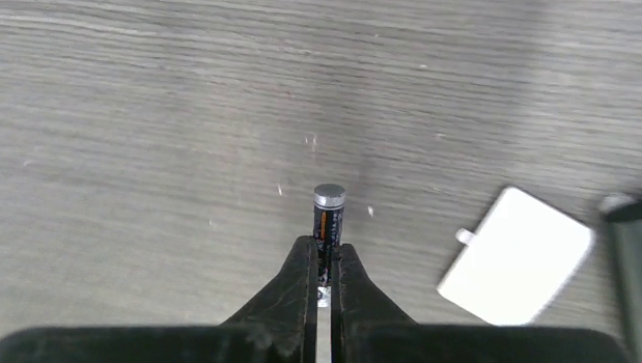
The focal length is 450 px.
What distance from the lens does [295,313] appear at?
0.086m

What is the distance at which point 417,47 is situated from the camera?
143mm

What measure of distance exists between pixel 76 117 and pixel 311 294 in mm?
131

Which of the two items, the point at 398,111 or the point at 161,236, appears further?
the point at 161,236

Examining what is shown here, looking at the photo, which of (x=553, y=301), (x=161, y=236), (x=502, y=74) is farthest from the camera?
(x=161, y=236)

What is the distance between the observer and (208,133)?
0.167 m

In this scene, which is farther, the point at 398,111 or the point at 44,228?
the point at 44,228

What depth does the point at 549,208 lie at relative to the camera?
14.8 centimetres

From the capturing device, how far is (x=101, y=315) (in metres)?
0.208

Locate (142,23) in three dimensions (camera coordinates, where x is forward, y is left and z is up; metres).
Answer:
(0.159, 0.061, 0.054)

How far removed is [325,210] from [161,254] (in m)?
0.093

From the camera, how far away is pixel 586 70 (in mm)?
135

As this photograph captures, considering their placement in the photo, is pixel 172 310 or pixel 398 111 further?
pixel 172 310

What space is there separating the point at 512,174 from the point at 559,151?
1.6cm

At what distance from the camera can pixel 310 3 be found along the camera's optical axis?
14.5 centimetres

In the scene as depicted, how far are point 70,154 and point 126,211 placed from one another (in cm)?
3.1

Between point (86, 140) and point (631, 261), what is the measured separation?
0.200m

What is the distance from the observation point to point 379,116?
152 millimetres

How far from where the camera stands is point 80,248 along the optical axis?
197 millimetres

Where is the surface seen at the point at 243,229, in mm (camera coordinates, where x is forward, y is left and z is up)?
(177, 30, -19)

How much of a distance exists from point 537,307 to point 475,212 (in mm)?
44

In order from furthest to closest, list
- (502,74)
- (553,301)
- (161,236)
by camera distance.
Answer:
(161,236)
(553,301)
(502,74)

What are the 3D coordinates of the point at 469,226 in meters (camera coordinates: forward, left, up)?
(0.158, -0.053, -0.016)
